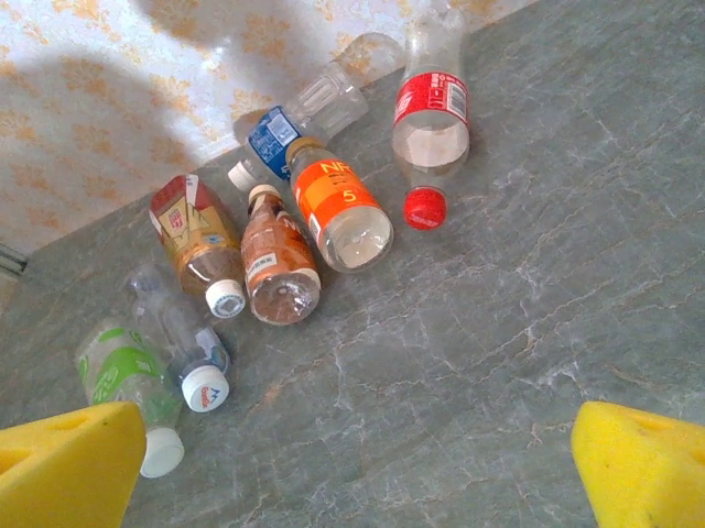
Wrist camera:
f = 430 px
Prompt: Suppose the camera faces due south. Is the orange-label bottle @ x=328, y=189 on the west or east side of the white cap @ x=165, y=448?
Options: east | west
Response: west

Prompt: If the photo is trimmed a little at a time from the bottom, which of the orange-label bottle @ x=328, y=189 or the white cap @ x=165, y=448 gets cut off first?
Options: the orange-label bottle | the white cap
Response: the white cap

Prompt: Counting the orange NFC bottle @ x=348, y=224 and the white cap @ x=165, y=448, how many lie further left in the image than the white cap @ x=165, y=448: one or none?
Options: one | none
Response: none

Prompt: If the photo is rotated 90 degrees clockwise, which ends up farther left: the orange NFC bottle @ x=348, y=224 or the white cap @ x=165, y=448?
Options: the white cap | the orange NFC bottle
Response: the white cap

